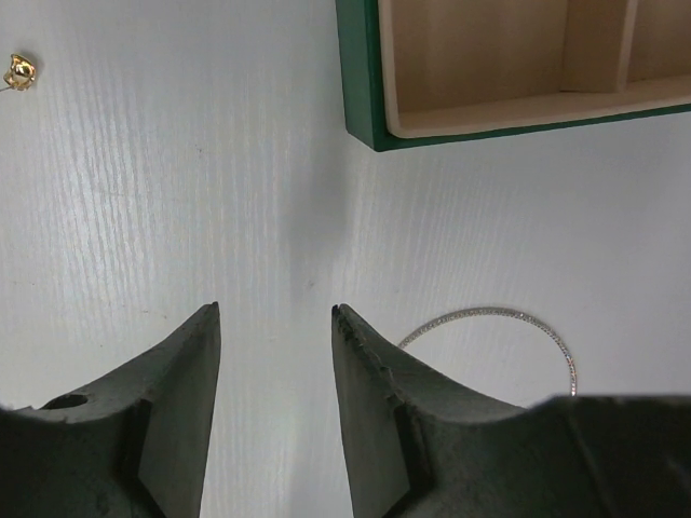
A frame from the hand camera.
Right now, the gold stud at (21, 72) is thirteen centimetres from the gripper tips.
